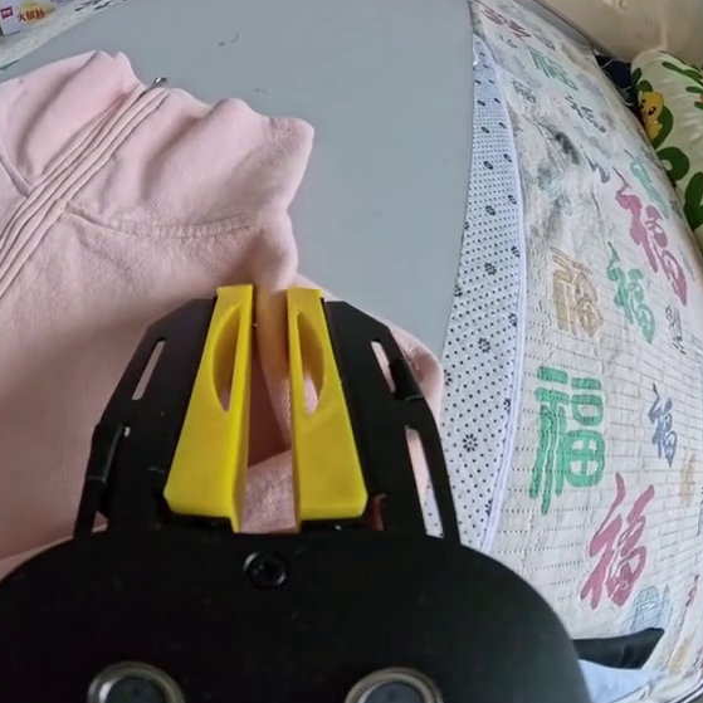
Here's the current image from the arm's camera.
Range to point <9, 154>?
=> 0.143 meters
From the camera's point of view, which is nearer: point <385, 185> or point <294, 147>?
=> point <294, 147>
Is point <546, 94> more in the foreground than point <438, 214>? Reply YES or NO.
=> NO
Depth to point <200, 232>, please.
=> 0.187 meters
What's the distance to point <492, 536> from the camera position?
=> 0.232 meters
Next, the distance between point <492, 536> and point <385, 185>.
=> 0.284 meters
